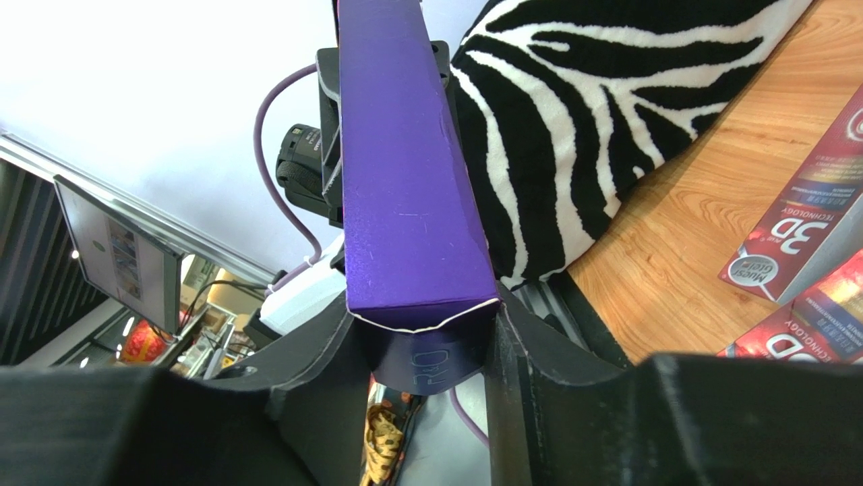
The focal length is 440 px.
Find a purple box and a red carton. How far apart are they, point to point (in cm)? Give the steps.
Purple box: at (418, 264), depth ≈ 11.9 cm
Red carton: at (804, 238), depth ≈ 30.1 cm
Difference across the image ≈ 26.7 cm
Depth difference = 30.1 - 11.9 = 18.2 cm
Total distance = √(difference across the image² + depth difference²) = √(26.7² + 18.2²) = 32.3 cm
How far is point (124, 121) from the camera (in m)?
0.710
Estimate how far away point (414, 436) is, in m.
0.811
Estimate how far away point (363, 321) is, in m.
0.115
